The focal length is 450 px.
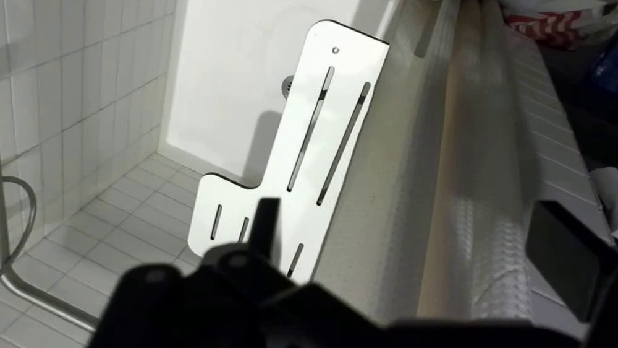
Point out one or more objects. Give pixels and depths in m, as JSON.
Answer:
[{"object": "white slotted shower seat", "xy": [322, 127], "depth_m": 1.122}, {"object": "curtain", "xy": [408, 159], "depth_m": 0.428}]

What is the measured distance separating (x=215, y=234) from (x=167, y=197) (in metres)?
0.363

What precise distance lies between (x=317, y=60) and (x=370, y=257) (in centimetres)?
77.1

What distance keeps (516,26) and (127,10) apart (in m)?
1.106

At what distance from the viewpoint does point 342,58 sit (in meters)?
1.014

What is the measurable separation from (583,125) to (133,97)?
1.325 metres

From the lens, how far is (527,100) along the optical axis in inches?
32.58

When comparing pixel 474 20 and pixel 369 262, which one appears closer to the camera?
pixel 369 262

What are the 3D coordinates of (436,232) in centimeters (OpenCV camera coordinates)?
(11.3, 5.2, 39.9)

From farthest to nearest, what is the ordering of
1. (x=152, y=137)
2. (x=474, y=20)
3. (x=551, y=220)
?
(x=152, y=137) → (x=474, y=20) → (x=551, y=220)

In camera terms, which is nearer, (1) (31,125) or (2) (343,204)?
(2) (343,204)

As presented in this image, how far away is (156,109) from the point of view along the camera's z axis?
1720 mm

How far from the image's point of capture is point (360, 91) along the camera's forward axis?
1.042m

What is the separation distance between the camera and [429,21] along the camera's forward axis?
43.28 inches

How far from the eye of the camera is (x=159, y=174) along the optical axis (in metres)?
1.758

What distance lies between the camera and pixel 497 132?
558 mm

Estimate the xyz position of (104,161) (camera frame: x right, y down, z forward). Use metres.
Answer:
(-0.675, -0.040, 1.520)

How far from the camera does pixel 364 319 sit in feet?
0.285
